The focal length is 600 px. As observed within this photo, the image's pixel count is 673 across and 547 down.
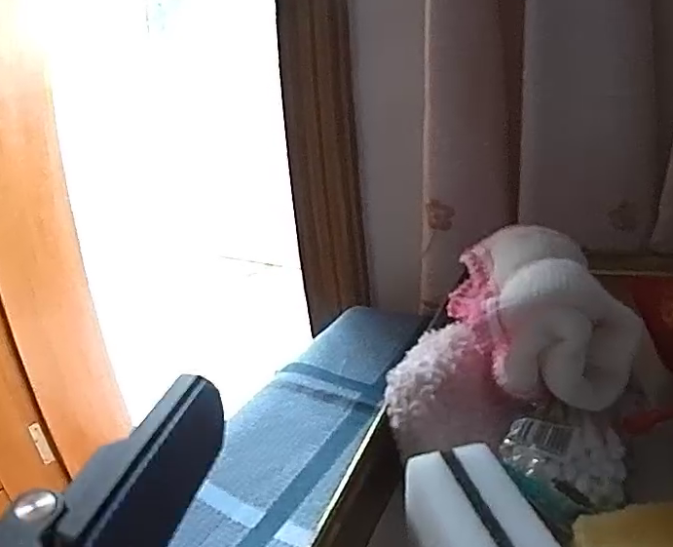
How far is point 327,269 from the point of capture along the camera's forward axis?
491mm

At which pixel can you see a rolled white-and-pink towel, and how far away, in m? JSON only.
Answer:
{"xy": [546, 322], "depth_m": 0.221}

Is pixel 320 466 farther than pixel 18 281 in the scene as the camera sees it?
No

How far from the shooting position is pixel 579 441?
202 millimetres

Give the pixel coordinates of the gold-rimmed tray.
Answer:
(332, 527)

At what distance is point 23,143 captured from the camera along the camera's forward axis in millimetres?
952

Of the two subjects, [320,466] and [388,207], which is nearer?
[320,466]

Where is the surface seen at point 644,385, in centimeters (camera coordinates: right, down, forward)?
(12.5, 5.0, 22.2)

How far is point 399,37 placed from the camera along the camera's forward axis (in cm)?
37.2

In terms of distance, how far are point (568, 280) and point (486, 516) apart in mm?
112

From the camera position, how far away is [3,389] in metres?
0.964

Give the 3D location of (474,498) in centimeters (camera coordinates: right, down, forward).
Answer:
(3.6, 6.3, 15.5)

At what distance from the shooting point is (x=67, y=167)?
3.448 feet

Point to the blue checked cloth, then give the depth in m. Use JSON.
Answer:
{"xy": [254, 478], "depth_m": 0.281}

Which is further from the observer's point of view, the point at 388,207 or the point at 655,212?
the point at 388,207

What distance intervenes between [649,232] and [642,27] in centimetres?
12.7

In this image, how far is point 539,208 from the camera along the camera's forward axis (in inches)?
13.33

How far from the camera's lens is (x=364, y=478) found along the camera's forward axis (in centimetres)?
22.1

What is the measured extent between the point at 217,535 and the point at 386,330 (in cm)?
18.5

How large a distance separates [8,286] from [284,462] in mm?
889
